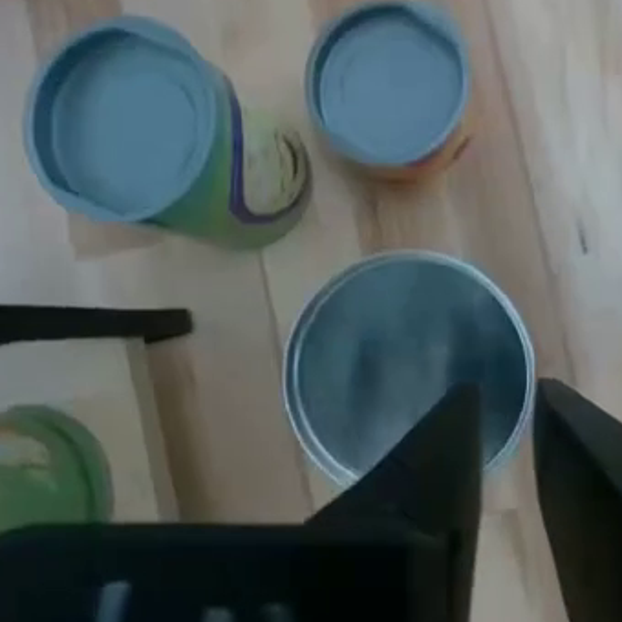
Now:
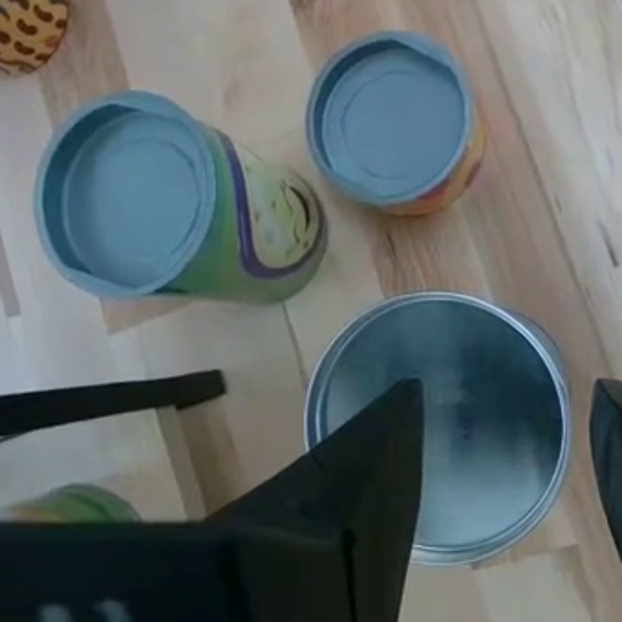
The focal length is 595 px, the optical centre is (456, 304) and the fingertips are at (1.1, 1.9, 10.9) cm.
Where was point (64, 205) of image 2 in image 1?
[54, 123]
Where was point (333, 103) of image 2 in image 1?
[334, 60]
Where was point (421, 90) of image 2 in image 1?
[422, 60]
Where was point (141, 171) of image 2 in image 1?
[139, 100]
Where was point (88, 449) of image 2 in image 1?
[54, 368]
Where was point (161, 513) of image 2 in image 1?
[121, 441]
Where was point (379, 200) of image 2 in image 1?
[368, 161]
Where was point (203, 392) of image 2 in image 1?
[172, 328]
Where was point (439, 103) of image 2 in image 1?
[438, 75]
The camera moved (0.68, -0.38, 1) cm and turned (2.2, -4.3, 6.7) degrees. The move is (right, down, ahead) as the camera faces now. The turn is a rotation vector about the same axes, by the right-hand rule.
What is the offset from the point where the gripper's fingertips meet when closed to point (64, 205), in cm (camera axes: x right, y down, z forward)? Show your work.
Match in image 1: (54, 123)
Lens distortion: small
Corrected for the turn = (54, 123) rotated by (-2.2, 4.3, -6.7) degrees = (103, 198)
Shift in x = 103 - 64 = 39 px
Pixels from centre = 103 - 456 = -353 px
Depth = (focal length * move right - pixels from centre * move ahead) / shift = (595 * 0.68 - (-353) * 1) / 39 = (404.6 - (-353)) / 39 = 757.6 / 39 = 19.4 cm
Right of the camera = (x - centre x) * depth / focal length = (64 - 456) * 19.4 / 595 = -12.8 cm
Down from the camera = (y - centre y) * depth / focal length = (205 - 304) * 19.4 / 595 = -3.2 cm
From the fingertips = (right, down, depth) - fingertips = (-12.8, -3.2, 19.4) - (1.1, 1.9, 10.9) = (-13.9, -5.1, 8.5) cm
Between the fingers? no
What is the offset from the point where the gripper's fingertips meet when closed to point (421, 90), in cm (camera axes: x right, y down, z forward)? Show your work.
Match in image 1: (422, 60)
Lens distortion: small
Corrected for the turn = (422, 60) rotated by (-2.2, 4.3, -6.7) degrees = (440, 90)
Shift in x = 440 - 421 = 19 px
Pixels from centre = 440 - 456 = -16 px
Depth = (focal length * move right - pixels from centre * move ahead) / shift = (595 * 0.68 - (-16) * 1) / 19 = (404.6 - (-16)) / 19 = 420.6 / 19 = 22.1 cm
Right of the camera = (x - centre x) * depth / focal length = (421 - 456) * 22.1 / 595 = -1.3 cm
Down from the camera = (y - centre y) * depth / focal length = (90 - 304) * 22.1 / 595 = -7.9 cm
From the fingertips = (right, down, depth) - fingertips = (-1.3, -7.9, 22.1) - (1.1, 1.9, 10.9) = (-2.4, -9.8, 11.2) cm
Between the fingers? no
